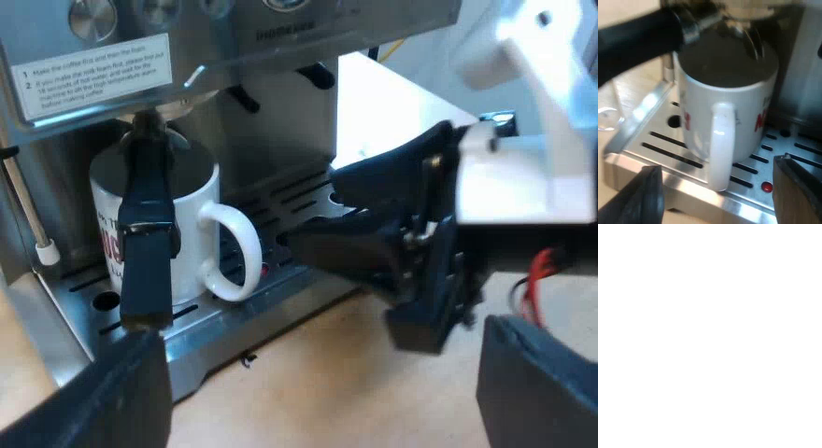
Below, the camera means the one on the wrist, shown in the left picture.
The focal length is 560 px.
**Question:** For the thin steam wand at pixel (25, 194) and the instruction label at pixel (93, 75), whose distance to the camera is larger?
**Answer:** The thin steam wand, by depth.

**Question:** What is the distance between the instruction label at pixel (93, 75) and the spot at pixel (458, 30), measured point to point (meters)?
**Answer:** My estimate is 1.349 meters.

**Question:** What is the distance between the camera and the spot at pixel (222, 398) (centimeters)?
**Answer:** That's 41.4 centimeters.

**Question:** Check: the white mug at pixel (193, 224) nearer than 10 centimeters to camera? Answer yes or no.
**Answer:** No.

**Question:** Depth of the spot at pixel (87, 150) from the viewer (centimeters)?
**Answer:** The depth is 37.9 centimeters.

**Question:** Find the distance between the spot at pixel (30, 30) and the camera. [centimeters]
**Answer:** Estimated at 21.9 centimeters.

